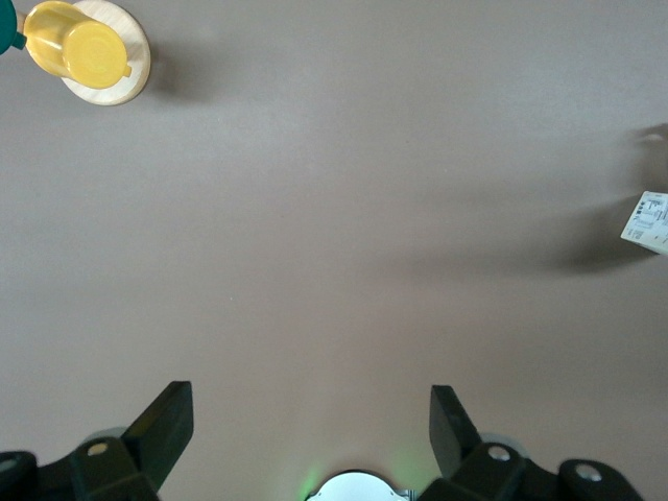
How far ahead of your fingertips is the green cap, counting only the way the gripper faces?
roughly 0.188 metres
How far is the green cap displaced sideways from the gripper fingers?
left by 0.254 metres
